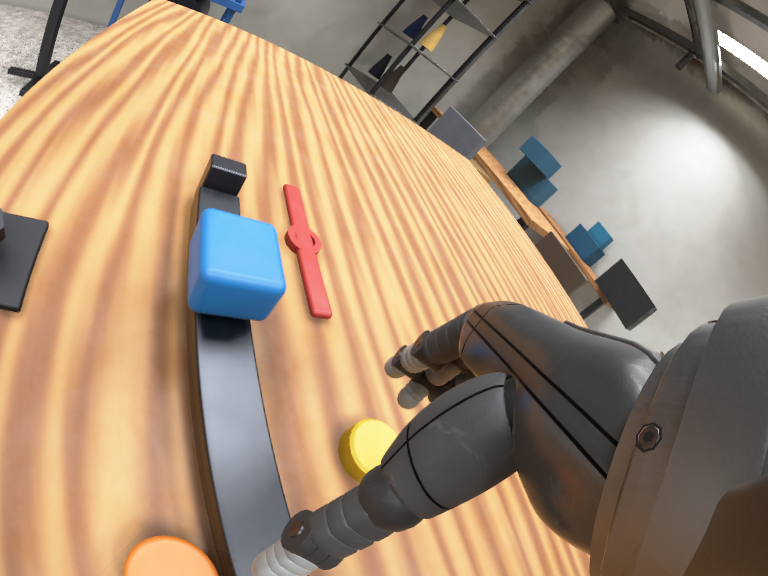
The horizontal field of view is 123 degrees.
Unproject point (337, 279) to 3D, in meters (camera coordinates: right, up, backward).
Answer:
(-0.043, 0.008, -0.329)

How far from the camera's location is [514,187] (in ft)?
7.998

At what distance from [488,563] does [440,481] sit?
241 millimetres

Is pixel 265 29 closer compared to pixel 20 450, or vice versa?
pixel 20 450

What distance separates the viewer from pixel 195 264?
0.169 metres

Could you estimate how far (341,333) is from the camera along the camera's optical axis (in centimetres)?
28.7

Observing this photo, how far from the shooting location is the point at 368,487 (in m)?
0.077

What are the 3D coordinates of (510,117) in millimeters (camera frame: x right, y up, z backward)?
(1301, 1754, -3230)

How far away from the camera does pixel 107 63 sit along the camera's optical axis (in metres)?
0.290

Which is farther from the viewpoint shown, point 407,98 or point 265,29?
point 407,98

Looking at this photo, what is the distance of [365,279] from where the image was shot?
0.358m

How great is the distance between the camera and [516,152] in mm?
3805

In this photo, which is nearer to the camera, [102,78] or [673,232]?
[102,78]

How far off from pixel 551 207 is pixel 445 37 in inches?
80.37

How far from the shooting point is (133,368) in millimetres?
160

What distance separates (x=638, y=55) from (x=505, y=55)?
159.1cm

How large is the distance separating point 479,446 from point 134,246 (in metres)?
0.243

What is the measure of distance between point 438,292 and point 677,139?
11.960 feet

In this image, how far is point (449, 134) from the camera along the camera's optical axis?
191.7 centimetres

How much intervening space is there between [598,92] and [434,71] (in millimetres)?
1867

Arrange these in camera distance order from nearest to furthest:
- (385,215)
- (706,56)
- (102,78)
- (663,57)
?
(102,78) → (385,215) → (706,56) → (663,57)

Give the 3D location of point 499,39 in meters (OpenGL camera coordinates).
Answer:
(1.199, 2.580, -2.950)

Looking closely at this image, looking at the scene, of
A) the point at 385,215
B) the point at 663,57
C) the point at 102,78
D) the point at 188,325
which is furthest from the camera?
the point at 663,57
